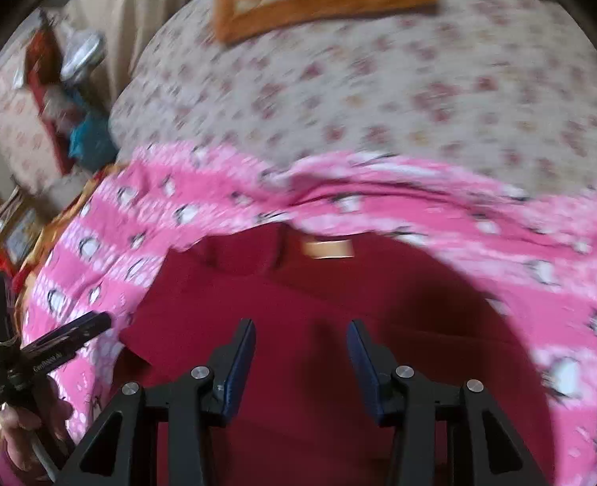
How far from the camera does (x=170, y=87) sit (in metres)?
0.439

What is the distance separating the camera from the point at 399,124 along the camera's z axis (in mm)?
281

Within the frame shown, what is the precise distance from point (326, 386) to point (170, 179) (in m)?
0.483

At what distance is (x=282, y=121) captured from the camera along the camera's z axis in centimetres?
34.9

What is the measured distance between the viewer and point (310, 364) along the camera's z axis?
0.562 ft

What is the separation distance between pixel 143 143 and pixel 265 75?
40.1 cm

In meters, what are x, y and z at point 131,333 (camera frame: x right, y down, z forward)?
(-0.166, 0.086, 0.189)

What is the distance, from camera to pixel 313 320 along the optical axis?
0.659ft

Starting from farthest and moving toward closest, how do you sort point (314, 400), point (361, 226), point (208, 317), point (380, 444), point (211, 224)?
point (211, 224) → point (361, 226) → point (208, 317) → point (314, 400) → point (380, 444)

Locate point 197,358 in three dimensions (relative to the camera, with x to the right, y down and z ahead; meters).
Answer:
(-0.085, 0.094, 0.175)

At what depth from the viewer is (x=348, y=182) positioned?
301mm

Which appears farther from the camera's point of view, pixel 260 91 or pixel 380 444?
pixel 260 91

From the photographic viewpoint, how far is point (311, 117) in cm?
33.0

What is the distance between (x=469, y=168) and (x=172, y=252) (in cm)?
39.1

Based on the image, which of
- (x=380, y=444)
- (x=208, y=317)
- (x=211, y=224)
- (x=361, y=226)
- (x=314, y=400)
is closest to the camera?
(x=380, y=444)

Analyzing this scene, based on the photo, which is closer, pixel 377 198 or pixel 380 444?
pixel 380 444

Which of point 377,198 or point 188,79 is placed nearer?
point 377,198

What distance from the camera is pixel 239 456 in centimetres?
12.2

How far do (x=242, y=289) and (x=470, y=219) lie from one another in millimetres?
277

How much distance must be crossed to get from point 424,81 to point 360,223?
225mm

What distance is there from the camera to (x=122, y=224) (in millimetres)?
420

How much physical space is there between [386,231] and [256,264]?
0.513 feet

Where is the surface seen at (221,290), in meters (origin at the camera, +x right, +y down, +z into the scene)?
(-0.079, 0.047, 0.237)
